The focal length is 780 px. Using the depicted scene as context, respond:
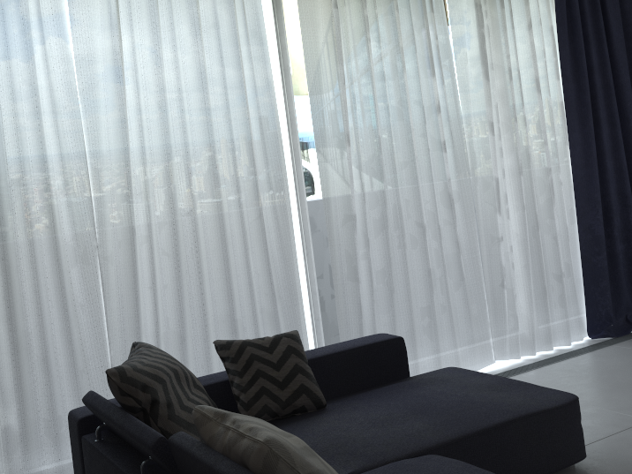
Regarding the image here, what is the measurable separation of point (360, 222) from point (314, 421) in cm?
155

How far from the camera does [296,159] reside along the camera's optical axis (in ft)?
14.6

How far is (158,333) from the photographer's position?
394cm

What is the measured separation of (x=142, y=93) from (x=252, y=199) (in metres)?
0.82

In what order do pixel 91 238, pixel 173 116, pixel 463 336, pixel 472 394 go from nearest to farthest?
pixel 472 394 → pixel 91 238 → pixel 173 116 → pixel 463 336

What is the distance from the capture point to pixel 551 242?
17.5 ft

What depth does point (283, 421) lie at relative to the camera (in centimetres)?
335

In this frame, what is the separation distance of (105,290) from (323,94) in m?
1.64

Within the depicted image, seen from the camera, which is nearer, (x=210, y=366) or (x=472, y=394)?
(x=472, y=394)

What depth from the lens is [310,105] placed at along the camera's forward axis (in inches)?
172

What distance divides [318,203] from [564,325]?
1.95m

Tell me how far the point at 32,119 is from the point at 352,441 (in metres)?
2.07

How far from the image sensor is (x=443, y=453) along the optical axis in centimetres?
297

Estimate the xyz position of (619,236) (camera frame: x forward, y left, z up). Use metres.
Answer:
(5.65, -2.14, 0.01)

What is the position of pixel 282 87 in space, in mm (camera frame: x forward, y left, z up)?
(4422, 194, 856)

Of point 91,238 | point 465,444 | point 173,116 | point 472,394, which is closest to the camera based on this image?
point 465,444

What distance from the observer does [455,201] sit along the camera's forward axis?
493 centimetres

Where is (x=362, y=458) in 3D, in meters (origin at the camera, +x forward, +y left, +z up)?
(2.87, -0.16, -0.78)

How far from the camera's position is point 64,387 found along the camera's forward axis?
3731 mm

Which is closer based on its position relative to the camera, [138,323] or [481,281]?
[138,323]

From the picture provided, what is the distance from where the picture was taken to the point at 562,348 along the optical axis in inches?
212

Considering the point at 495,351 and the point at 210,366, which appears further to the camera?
the point at 495,351

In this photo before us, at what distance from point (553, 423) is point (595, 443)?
495 mm
